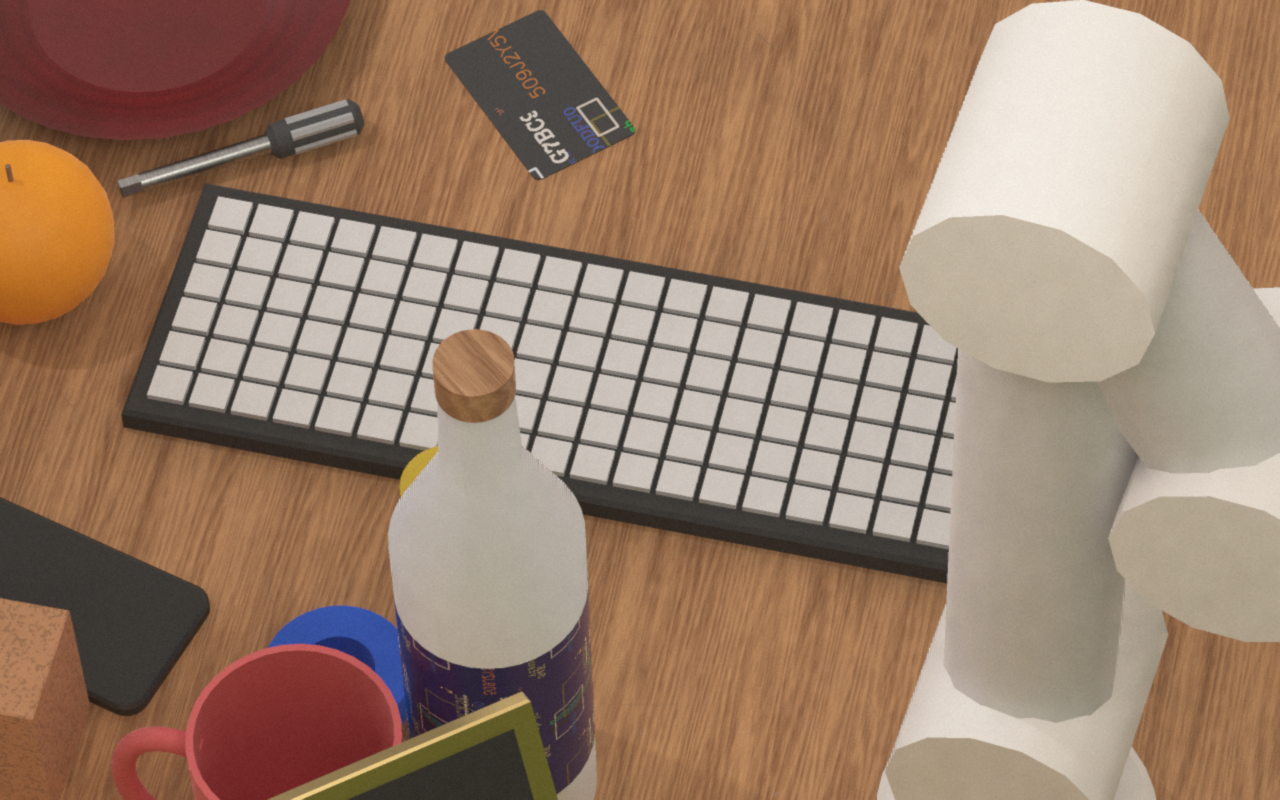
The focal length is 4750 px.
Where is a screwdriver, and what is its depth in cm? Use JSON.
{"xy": [273, 142], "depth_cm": 215.2}
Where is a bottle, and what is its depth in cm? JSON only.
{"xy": [493, 570], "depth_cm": 179.1}
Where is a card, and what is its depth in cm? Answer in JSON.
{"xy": [539, 94], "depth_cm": 218.2}
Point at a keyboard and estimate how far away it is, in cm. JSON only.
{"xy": [595, 374], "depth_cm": 207.6}
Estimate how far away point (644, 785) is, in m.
1.974
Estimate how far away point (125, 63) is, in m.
2.193
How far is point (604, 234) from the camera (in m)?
2.137
